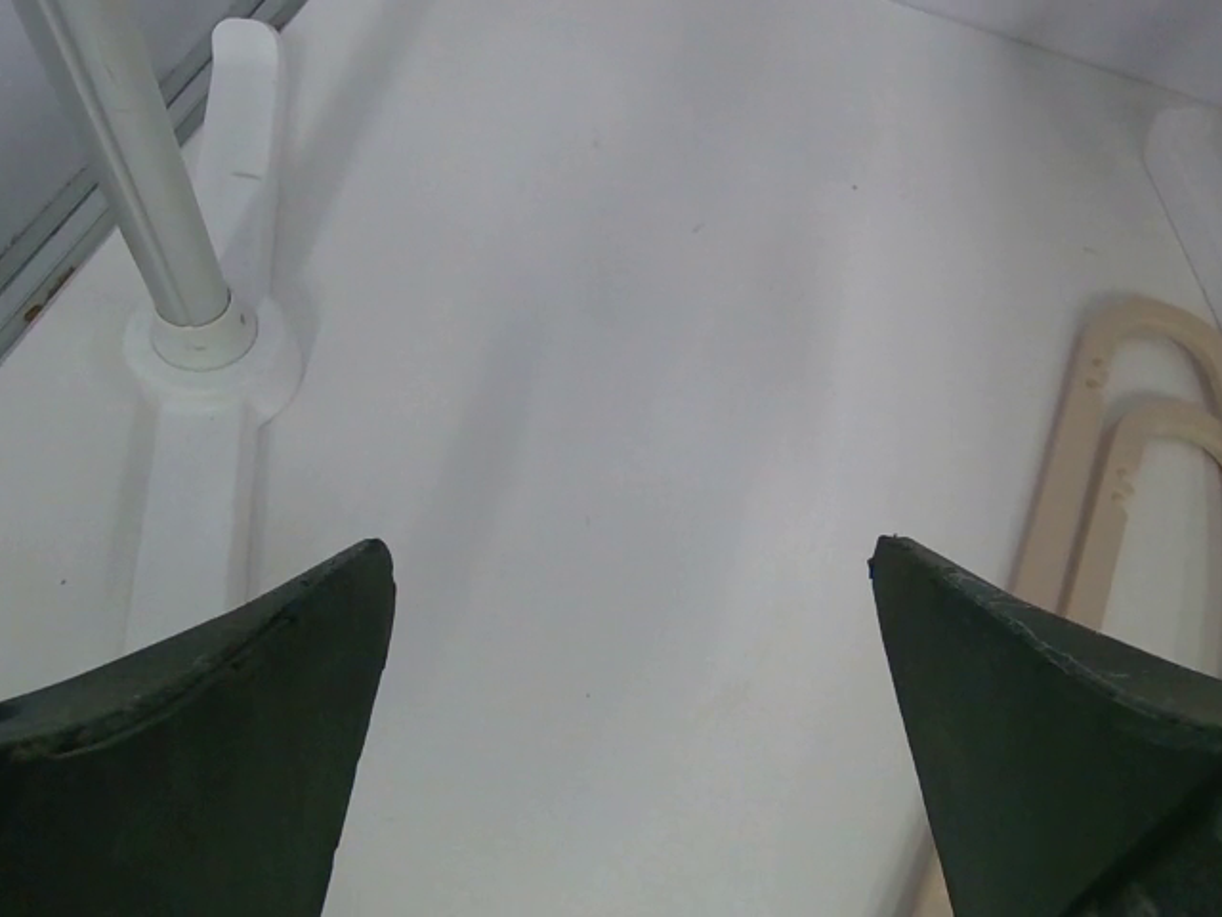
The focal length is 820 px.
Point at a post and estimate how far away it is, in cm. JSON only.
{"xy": [83, 37], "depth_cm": 19.3}
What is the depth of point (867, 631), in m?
0.320
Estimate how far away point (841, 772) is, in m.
0.293
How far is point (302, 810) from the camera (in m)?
0.109
